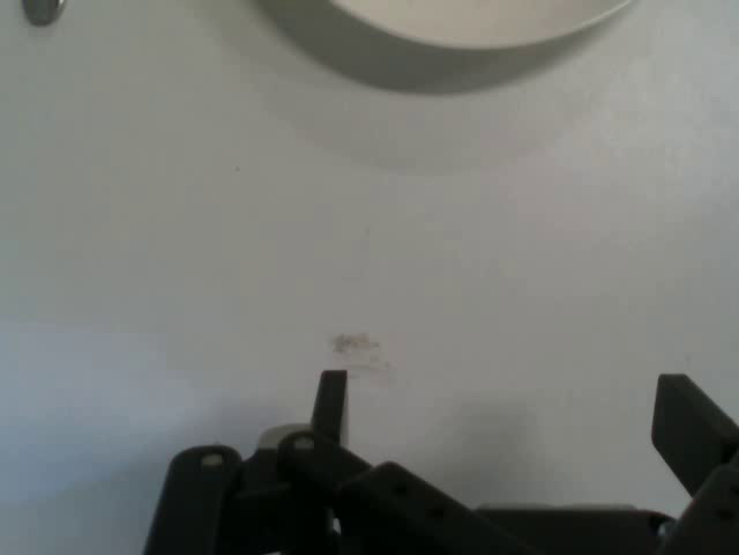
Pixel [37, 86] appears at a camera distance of 268 millimeters.
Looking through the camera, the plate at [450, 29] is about 253 millimeters away.
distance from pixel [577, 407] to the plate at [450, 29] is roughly 149 millimeters
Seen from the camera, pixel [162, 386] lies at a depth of 269 millimeters.
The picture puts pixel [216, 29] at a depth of 268 millimeters.
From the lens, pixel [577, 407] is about 268 millimeters away.
